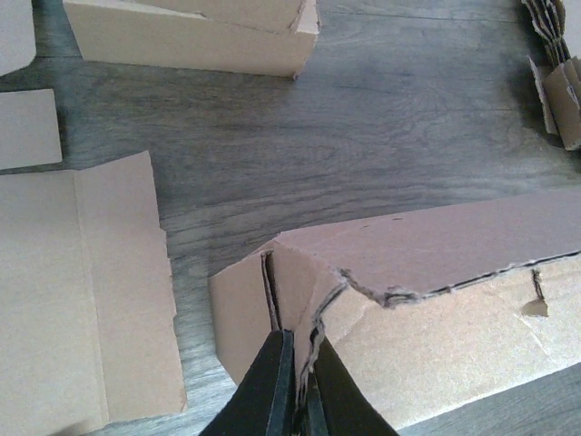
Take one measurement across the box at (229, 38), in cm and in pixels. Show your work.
Physical size ≈ 18.1 cm
Opposite edges: (76, 38), (316, 38)
Size in pixels = 316 - 76 = 240 px
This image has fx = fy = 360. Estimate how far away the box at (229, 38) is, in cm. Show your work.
Depth = focal length × physical size / size in pixels = 360 × 18.1 / 240 = 27.2 cm
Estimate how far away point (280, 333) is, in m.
0.088
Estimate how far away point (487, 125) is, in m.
0.408
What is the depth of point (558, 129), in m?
0.418
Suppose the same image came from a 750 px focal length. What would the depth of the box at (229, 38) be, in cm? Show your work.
Depth = focal length × physical size / size in pixels = 750 × 18.1 / 240 = 56.6 cm
